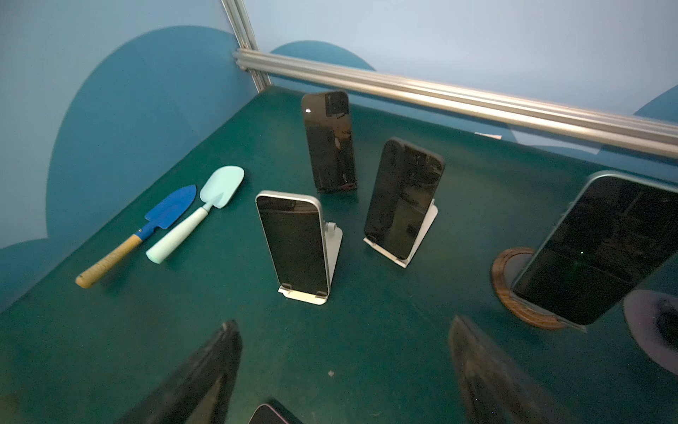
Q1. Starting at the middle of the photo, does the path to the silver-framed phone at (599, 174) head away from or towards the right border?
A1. towards

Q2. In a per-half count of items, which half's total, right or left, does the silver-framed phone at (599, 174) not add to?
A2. left

